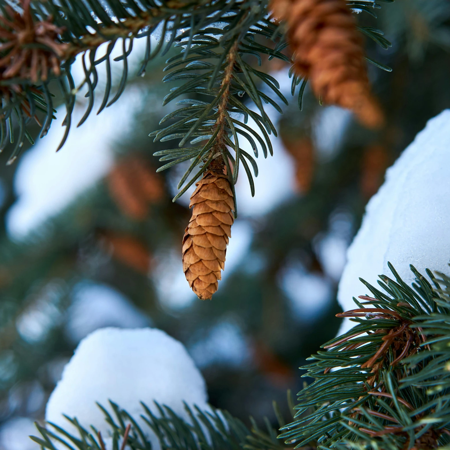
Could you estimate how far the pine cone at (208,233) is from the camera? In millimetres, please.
about 298 millimetres

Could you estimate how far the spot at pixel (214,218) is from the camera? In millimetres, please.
about 299 millimetres

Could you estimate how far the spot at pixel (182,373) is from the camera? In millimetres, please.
about 412 millimetres

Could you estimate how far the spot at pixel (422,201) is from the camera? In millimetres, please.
about 343 millimetres

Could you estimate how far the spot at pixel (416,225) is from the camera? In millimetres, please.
about 338 millimetres

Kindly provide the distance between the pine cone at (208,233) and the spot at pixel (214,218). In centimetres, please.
about 0.9 centimetres

